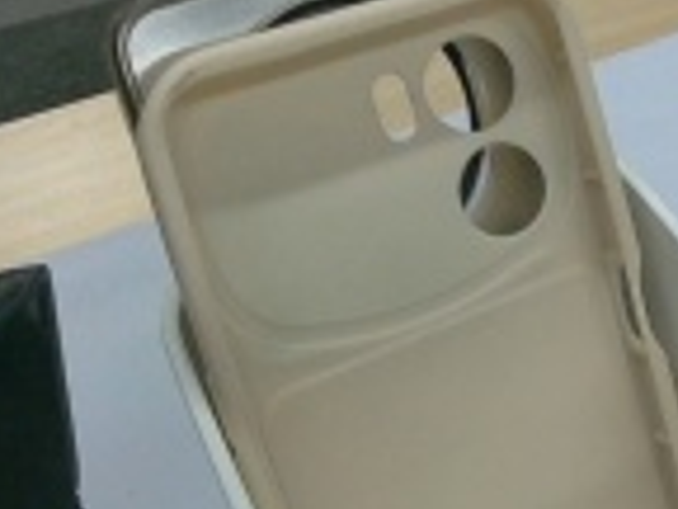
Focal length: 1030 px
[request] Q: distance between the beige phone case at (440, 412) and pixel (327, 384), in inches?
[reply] 0.9 in
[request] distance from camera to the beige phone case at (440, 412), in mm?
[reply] 191 mm
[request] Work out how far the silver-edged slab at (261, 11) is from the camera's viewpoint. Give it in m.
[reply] 0.183 m
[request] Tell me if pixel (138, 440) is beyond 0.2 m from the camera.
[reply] Yep
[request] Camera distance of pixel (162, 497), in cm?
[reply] 27.2 cm
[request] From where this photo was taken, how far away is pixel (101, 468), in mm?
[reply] 279 mm
